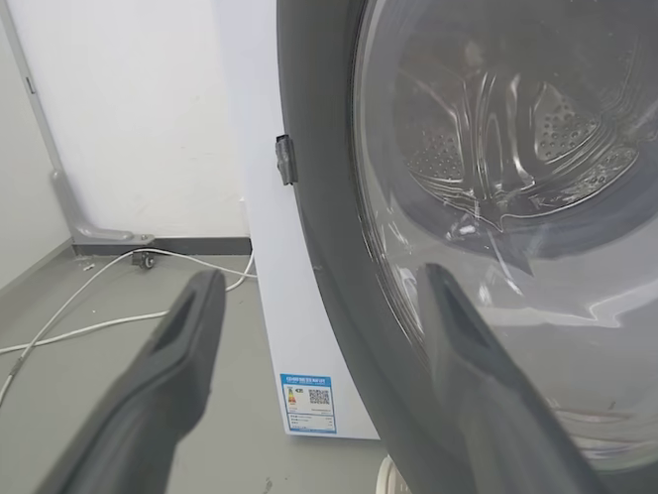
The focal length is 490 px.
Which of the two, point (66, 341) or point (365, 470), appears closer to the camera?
point (365, 470)

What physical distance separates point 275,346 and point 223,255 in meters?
0.701

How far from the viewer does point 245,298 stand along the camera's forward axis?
1.086 m

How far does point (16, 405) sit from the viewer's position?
855mm

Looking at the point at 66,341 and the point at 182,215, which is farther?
the point at 182,215

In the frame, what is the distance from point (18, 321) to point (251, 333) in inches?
21.72

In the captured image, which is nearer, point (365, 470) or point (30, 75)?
point (365, 470)

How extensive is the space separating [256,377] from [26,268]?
0.660 meters

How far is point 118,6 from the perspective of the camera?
1.013 metres

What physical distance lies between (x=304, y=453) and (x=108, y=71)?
35.94 inches

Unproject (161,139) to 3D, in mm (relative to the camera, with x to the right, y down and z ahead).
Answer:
(-396, -253, 1148)

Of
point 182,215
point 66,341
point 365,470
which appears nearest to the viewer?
point 365,470

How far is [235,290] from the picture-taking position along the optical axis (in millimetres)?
1103

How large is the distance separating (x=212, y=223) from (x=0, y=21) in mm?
627

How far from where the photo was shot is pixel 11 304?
108.8 cm

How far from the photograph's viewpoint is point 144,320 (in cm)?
105.0

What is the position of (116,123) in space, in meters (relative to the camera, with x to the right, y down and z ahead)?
(-0.500, -0.289, 1.146)

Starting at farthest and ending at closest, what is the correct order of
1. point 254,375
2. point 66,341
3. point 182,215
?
point 182,215
point 66,341
point 254,375

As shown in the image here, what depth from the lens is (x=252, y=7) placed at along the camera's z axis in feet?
1.405

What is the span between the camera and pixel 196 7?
986 mm

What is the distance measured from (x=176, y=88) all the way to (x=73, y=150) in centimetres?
33.1

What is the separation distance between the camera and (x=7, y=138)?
3.511 ft

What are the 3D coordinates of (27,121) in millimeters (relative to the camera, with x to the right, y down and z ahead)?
(-698, -290, 1124)
